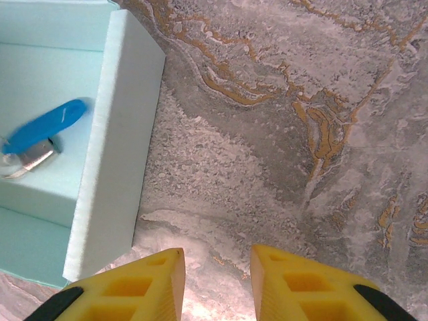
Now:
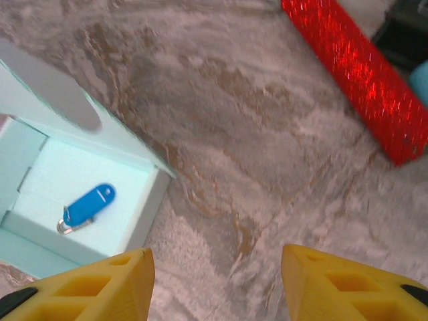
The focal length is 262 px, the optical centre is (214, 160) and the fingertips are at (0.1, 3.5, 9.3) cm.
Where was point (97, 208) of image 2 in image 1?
[58, 129]
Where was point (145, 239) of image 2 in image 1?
[144, 170]
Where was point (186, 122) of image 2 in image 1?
out of view
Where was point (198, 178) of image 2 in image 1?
[214, 42]
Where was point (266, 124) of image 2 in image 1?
out of view
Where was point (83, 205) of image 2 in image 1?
[34, 131]
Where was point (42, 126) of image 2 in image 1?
out of view
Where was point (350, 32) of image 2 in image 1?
out of view
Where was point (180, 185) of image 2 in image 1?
[184, 64]
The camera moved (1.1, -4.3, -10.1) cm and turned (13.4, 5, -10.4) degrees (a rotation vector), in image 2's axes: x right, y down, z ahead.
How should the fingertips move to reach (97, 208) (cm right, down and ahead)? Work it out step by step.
In image 1: (58, 129)
Lens distortion: small
Without the rotation = (58, 129) rotated by (-13.4, -5, 10.4) degrees = (31, 159)
Disparity in x = 31 - 97 = -66 px
Pixels from centre = 31 - 214 = -183 px
Depth = (focal length * move right - pixels from centre * move ahead) / disparity = (262 * 1.1 - (-183) * (-10.1)) / (-66) = (288.2 - 1848.3) / (-66) = -1560.1 / (-66) = 23.6 cm
Right of the camera = (x - centre x) * depth / focal length = (97 - 214) * 23.6 / 262 = -10.5 cm
Down from the camera = (y - centre y) * depth / focal length = (208 - 160) * 23.6 / 262 = 4.3 cm
Offset = (right, down, depth) - fingertips = (-10.5, 4.3, 23.6) - (0.1, 3.5, 9.3) = (-10.6, 0.8, 14.3) cm
Would closing now pinch that exact spot? no
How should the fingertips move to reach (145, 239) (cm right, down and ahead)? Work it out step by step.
In image 1: (144, 170)
Lens distortion: small
Without the rotation = (144, 170) rotated by (-13.4, -5, 10.4) degrees = (110, 218)
Disparity in x = 110 - 145 = -35 px
Pixels from centre = 110 - 214 = -104 px
Depth = (focal length * move right - pixels from centre * move ahead) / disparity = (262 * 1.1 - (-104) * (-10.1)) / (-35) = (288.2 - 1050.4) / (-35) = -762.2 / (-35) = 21.8 cm
Right of the camera = (x - centre x) * depth / focal length = (145 - 214) * 21.8 / 262 = -5.7 cm
Down from the camera = (y - centre y) * depth / focal length = (239 - 160) * 21.8 / 262 = 6.6 cm
Offset = (right, down, depth) - fingertips = (-5.7, 6.6, 21.8) - (0.1, 3.5, 9.3) = (-5.8, 3.1, 12.5) cm
Would closing now pinch that exact spot? no
